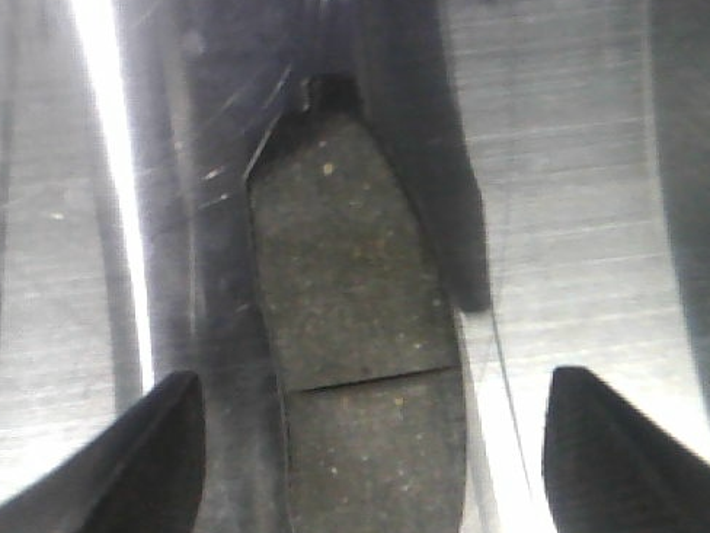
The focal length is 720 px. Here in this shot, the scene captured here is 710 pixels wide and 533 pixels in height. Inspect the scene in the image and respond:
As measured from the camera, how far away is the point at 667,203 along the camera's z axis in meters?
0.155

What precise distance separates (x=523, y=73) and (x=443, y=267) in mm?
44

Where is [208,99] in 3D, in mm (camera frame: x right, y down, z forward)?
(-29, -33, 144)

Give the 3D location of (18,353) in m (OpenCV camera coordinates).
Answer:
(-0.068, 0.017, 0.149)

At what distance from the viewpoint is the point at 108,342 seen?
15.0cm

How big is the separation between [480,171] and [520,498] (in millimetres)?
74

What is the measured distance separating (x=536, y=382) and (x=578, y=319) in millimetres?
17

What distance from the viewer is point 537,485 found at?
0.533 ft

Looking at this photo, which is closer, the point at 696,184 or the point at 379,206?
the point at 379,206

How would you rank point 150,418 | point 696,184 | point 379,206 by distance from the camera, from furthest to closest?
1. point 696,184
2. point 379,206
3. point 150,418

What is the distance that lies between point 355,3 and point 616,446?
0.096 metres

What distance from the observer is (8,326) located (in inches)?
5.80

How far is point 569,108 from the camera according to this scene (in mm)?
149

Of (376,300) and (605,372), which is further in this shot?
(605,372)

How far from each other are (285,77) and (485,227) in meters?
0.052

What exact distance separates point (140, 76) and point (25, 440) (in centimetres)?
7.8

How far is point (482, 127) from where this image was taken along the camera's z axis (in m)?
0.149

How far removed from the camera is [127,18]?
0.140 m

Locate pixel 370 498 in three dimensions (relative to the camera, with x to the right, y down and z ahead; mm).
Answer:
(3, 45, 143)

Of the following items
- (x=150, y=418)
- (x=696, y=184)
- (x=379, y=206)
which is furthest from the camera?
(x=696, y=184)

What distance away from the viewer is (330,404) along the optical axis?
0.141 meters

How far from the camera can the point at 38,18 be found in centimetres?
13.8

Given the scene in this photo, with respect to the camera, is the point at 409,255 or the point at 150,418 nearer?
the point at 150,418
